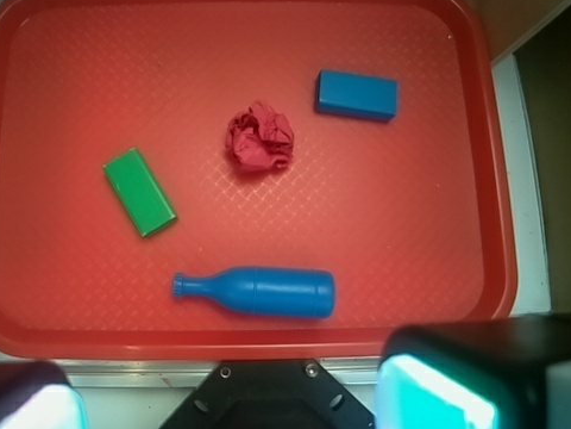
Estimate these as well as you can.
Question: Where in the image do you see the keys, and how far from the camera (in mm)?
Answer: I can't tell, because I don't see any keys.

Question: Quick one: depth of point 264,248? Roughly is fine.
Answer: The z-distance from the camera to point 264,248 is 286 mm.

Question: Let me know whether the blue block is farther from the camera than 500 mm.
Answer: No

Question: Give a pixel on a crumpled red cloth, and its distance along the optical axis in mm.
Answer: 261,136, 263 mm

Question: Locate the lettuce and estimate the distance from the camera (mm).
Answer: I don't see any lettuce in this image.

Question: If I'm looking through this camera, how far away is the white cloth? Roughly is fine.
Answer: I don't see a white cloth.

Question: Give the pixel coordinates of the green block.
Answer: 140,191

